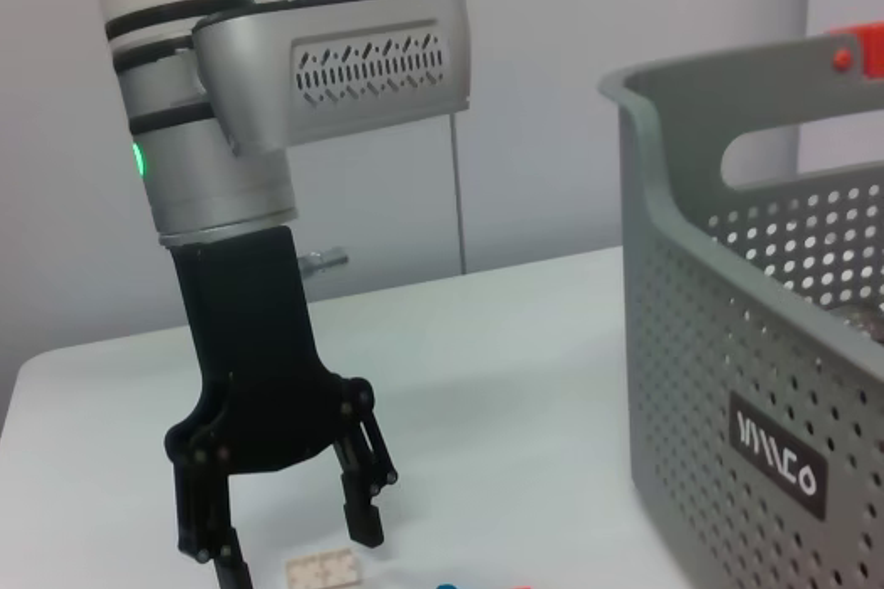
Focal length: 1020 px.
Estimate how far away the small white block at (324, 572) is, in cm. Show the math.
Physical size: about 3.2 cm
Edges: (288, 580), (357, 565)
Size in pixels = sqrt((357 - 288)^2 + (580 - 565)^2) = 71 px
Depth = focal length * physical size / size in pixels = 1020 * 3.2 / 71 = 46.0 cm
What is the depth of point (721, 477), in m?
0.37
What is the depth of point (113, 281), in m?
0.77
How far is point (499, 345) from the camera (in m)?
0.66
